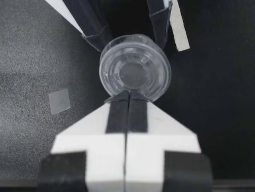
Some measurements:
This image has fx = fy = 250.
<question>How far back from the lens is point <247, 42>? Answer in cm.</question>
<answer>17.3 centimetres</answer>
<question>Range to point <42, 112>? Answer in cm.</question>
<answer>21.3 centimetres</answer>
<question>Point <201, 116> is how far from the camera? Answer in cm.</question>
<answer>17.4 centimetres</answer>
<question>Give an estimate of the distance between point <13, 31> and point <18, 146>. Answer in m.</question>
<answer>0.107 metres</answer>
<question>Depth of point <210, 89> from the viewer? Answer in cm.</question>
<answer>17.5 centimetres</answer>
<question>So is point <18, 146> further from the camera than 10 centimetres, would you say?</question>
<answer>yes</answer>
